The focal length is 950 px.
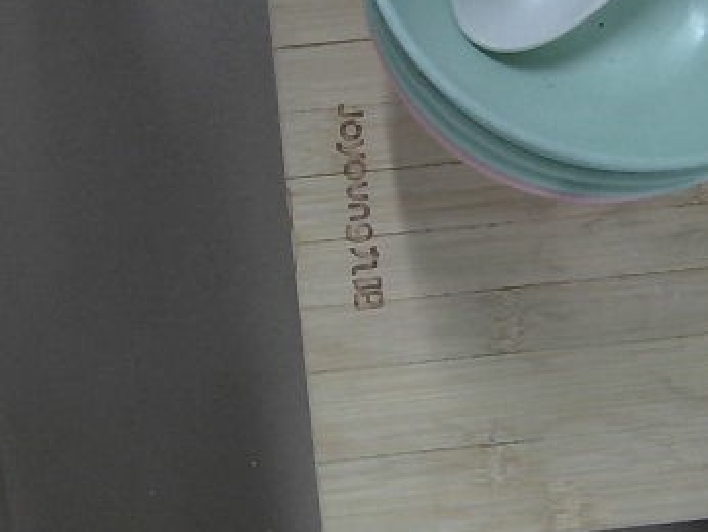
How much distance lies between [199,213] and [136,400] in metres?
0.070

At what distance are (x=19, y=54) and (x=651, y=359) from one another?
0.807 ft

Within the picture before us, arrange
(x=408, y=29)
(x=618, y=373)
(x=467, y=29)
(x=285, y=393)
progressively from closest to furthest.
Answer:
(x=408, y=29) < (x=467, y=29) < (x=618, y=373) < (x=285, y=393)

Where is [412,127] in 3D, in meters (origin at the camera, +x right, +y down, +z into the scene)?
(0.020, -0.047, 0.320)

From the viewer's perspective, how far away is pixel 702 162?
204 mm

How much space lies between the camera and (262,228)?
33.9cm

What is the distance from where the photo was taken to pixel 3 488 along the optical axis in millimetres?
344

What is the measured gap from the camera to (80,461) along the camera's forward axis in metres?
0.343

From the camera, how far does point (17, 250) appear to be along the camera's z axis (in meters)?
0.343

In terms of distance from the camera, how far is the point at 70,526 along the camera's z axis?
1.126 ft

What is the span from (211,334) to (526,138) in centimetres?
16.8

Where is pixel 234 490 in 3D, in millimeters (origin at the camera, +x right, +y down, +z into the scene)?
(-42, 79, 340)

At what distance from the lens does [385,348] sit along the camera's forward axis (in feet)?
1.056

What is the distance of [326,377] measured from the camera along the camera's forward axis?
0.323 m

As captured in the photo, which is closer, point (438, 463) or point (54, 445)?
point (438, 463)

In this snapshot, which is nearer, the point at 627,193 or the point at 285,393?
the point at 627,193

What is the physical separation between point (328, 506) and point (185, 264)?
3.86 inches

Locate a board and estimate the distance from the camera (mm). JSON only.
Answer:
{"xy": [616, 316], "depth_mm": 318}
